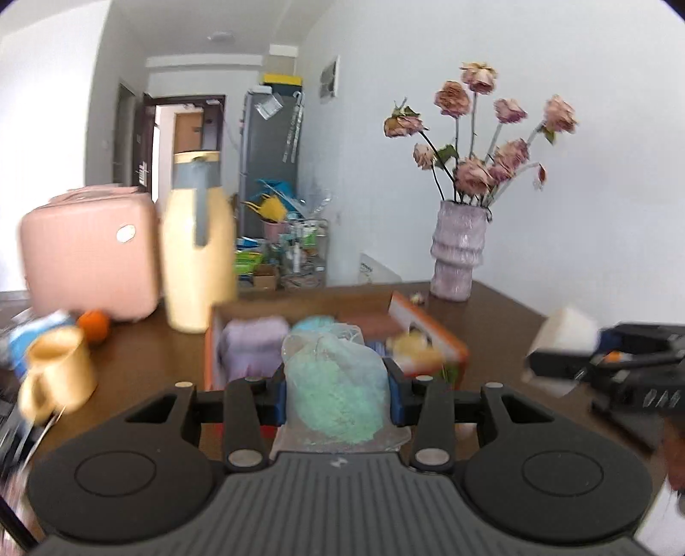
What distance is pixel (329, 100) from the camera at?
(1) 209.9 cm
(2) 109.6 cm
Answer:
1
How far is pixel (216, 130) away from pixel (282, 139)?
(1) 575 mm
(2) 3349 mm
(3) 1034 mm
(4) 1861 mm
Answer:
4
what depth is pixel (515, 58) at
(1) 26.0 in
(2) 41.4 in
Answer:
1
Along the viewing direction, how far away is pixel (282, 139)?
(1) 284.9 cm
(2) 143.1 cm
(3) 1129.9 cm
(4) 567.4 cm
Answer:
1
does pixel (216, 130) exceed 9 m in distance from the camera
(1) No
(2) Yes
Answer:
1
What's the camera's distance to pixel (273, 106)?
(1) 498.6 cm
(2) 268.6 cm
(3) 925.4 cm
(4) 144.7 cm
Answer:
2
